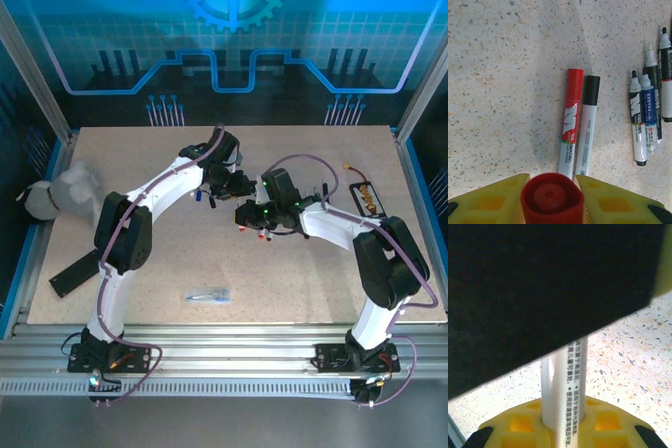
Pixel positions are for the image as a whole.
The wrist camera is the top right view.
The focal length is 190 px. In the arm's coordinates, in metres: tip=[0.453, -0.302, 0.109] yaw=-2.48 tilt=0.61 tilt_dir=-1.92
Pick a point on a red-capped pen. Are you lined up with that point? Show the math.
Red-capped pen: at (569, 120)
Where the gripper would land, going straight down: (501, 138)
Error right in the image ≈ 0.066 m
Error up in the image ≈ 0.013 m
Image right, in the arm's axes = (cos(yaw), sin(yaw)) = (cos(-2.48), sin(-2.48)) = (-0.789, -0.614)
Image up, in the arm's axes = (-sin(yaw), cos(yaw)) = (0.614, -0.789)
Move = error right × image right + error up × image up = 0.066 × (-0.789, -0.614) + 0.013 × (0.614, -0.789) = (-0.044, -0.051) m
Goal = tip + move = (0.453, -0.302) + (-0.044, -0.051) = (0.409, -0.353) m
Length of the move = √((-0.044)² + (-0.051)²) = 0.067 m
Lined up (within 0.02 m)? 0.067 ≥ 0.02, so no
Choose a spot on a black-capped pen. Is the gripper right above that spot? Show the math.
Black-capped pen: at (588, 120)
Where the gripper would land, going straight down: (501, 138)
Error right in the image ≈ 0.089 m
Error up in the image ≈ 0.010 m
Image right, in the arm's axes = (cos(yaw), sin(yaw)) = (cos(-2.48), sin(-2.48)) = (-0.789, -0.614)
Image up, in the arm's axes = (-sin(yaw), cos(yaw)) = (0.614, -0.789)
Move = error right × image right + error up × image up = 0.089 × (-0.789, -0.614) + 0.010 × (0.614, -0.789) = (-0.064, -0.063) m
Goal = tip + move = (0.453, -0.302) + (-0.064, -0.063) = (0.389, -0.365) m
Length of the move = √((-0.064)² + (-0.063)²) = 0.090 m
Lined up (within 0.02 m)? 0.090 ≥ 0.02, so no
